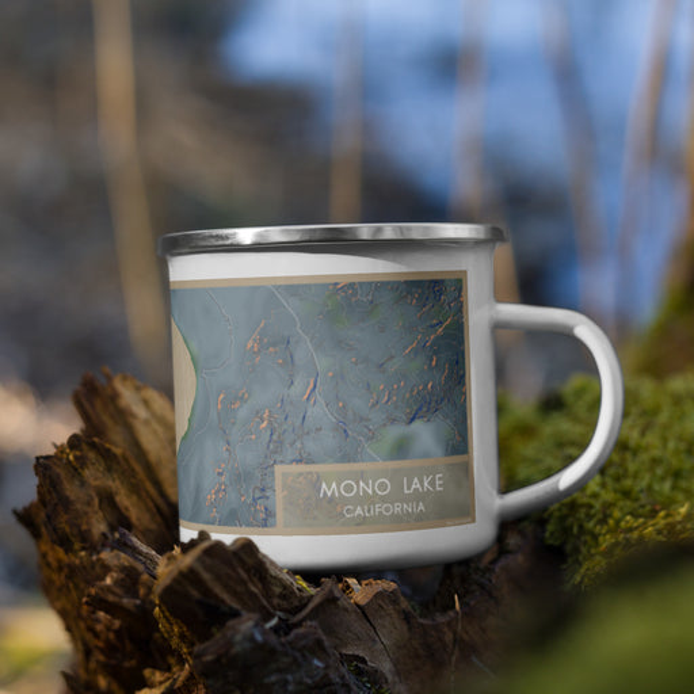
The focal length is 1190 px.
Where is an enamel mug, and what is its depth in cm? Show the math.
Pixel: (351, 391)
Edges: (172, 346), (607, 452)
Size in pixels = √((607 - 172)² + (452 - 346)²) = 448 px
Real size ≈ 11.0 cm
Depth = focal length × real size / size in pixels = 1190 × 11.0 / 448 = 29.2 cm
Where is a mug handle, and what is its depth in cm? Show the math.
Pixel: (606, 412)
Edges: (565, 496), (571, 312)
Size in pixels = √((571 - 565)² + (496 - 312)²) = 184 px
Real size ≈ 4.8 cm
Depth = focal length × real size / size in pixels = 1190 × 4.8 / 184 = 31.0 cm
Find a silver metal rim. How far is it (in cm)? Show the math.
Pixel: (321, 236)
Edges: (159, 241), (503, 231)
Size in pixels = √((503 - 159)² + (241 - 231)²) = 344 px
Real size ≈ 8.3 cm
Depth = focal length × real size / size in pixels = 1190 × 8.3 / 344 = 28.7 cm
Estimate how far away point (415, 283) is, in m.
0.295
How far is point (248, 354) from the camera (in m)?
0.293
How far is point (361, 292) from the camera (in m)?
0.291
